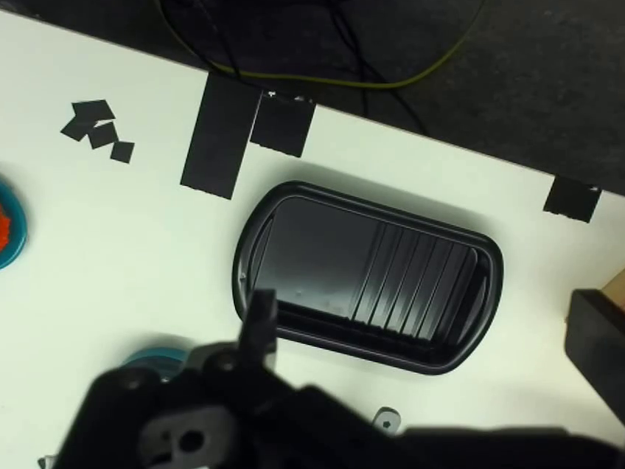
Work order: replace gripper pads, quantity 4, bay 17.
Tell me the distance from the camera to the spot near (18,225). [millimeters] 505
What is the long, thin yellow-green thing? A cable or cord
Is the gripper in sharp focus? No, the gripper in the foreground looks blurry.
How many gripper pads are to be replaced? 4 pads
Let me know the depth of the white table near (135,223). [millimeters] 519
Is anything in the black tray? No, it's empty
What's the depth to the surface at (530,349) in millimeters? 574
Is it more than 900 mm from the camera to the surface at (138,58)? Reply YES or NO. NO
